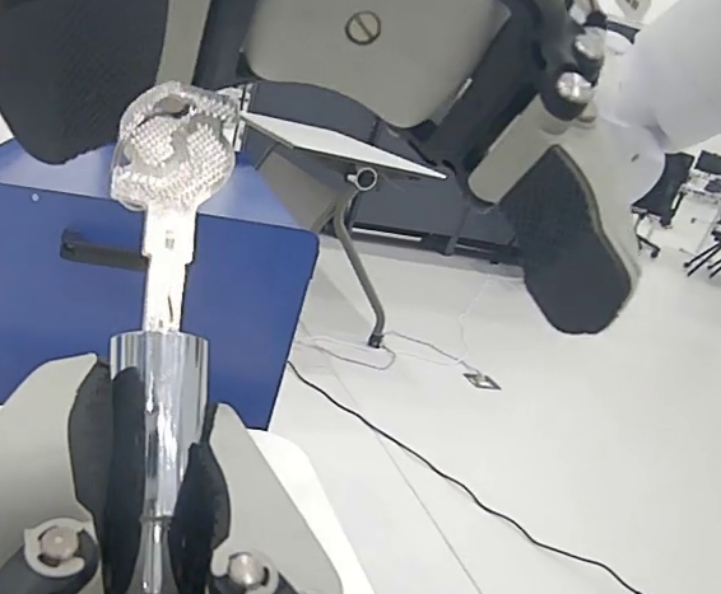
- How far from the camera would you say the silver key located at (x=171, y=148) is?
- 0.14 m.
- Give me the depth of the spot at pixel (x=547, y=523).
- About 1.87 m from the camera.
- From the spot at pixel (x=702, y=394), how far is the spot at pixel (x=558, y=337)?
- approx 0.68 m
